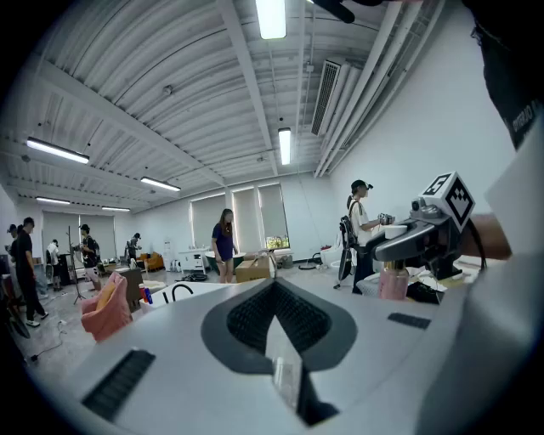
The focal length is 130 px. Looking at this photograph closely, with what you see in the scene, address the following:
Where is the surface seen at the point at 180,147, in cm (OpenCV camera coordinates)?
(-173.3, -132.6, 193.0)

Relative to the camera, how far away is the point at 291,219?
3859mm

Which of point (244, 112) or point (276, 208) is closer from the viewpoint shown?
point (244, 112)

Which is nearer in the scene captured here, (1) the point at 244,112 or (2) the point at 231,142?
(1) the point at 244,112

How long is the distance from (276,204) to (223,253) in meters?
2.32

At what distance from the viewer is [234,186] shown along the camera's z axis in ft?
13.67

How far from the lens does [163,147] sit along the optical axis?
5.163ft

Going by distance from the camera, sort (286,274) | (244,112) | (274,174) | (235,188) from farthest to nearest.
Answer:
1. (235,188)
2. (274,174)
3. (286,274)
4. (244,112)

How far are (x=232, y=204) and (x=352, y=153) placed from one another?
11.958 ft

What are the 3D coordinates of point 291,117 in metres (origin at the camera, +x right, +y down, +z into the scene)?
(0.296, -1.612, 1.746)

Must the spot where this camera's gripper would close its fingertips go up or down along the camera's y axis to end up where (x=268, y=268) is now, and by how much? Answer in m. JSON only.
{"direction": "down", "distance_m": 0.920}

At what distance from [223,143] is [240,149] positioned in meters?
0.42

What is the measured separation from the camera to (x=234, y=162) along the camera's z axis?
117.60 inches

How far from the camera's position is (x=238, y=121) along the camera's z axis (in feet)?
5.51

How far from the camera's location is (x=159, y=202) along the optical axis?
4.23m

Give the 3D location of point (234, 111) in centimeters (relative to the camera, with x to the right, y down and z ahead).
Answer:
(-54.8, -151.2, 147.9)

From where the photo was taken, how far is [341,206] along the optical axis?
332.9 centimetres

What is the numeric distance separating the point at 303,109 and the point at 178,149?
7.470 feet

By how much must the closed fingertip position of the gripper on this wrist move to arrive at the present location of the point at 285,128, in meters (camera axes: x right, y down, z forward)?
(0.174, -1.357, 1.542)

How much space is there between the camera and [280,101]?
1.41 metres

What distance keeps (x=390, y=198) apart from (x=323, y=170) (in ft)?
6.79

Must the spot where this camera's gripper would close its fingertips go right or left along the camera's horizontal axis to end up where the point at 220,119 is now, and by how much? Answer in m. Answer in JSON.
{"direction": "left", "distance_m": 0.789}

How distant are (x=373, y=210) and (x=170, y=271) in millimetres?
6395

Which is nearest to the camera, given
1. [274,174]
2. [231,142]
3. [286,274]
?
[231,142]

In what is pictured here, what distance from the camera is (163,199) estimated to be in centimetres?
421.0

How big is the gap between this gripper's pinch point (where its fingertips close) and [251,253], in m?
3.40
